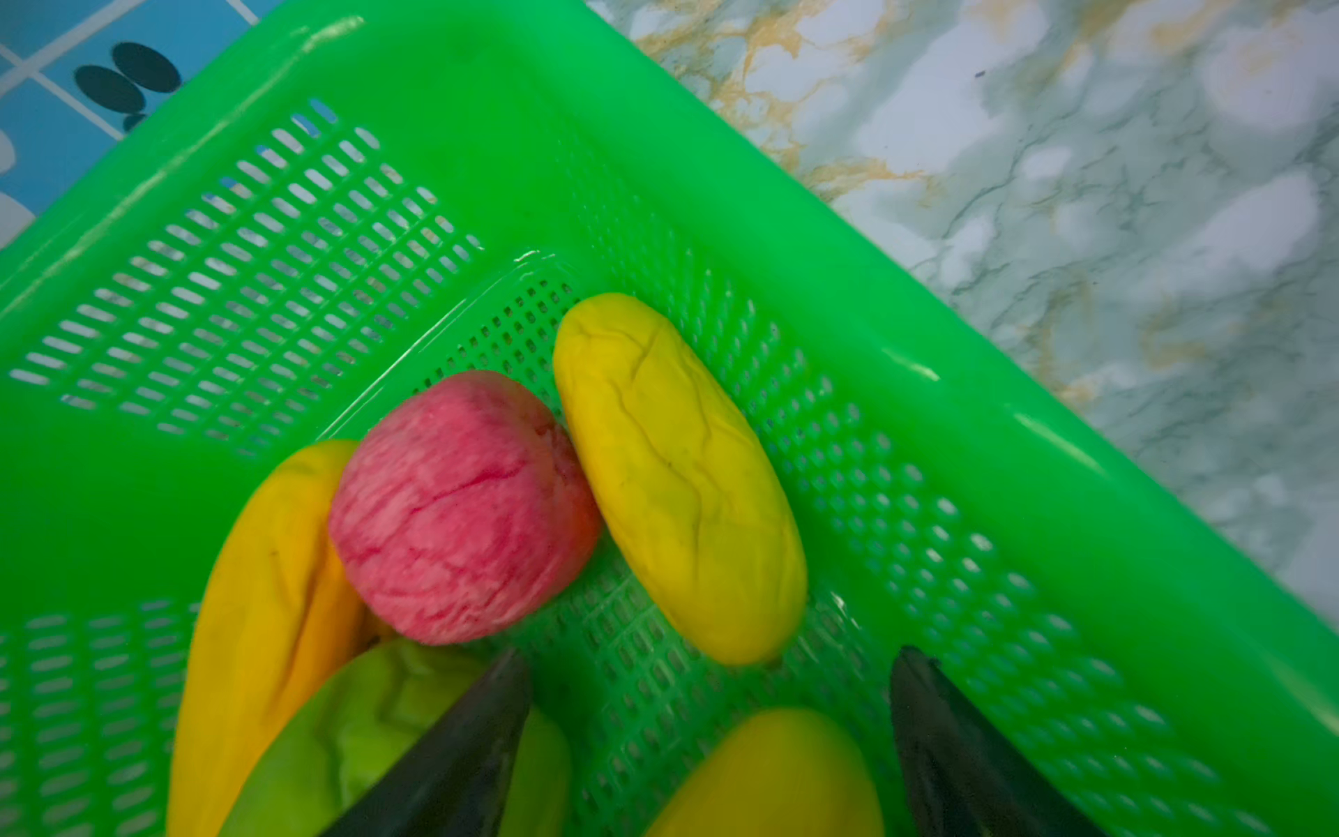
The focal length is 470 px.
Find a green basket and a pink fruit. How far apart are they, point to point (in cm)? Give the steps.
Green basket: pixel (420, 169), depth: about 17.3 cm
Pink fruit: pixel (462, 513), depth: about 11.7 cm
Offset in the image plane: about 11.7 cm
Depth offset = 17.3 - 11.7 = 5.6 cm
Straight-line distance = sqrt(offset in the image plane^2 + depth offset^2) = sqrt(11.7^2 + 5.6^2) = 13.0 cm
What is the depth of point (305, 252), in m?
0.172
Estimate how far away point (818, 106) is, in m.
0.205
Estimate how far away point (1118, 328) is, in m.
0.155
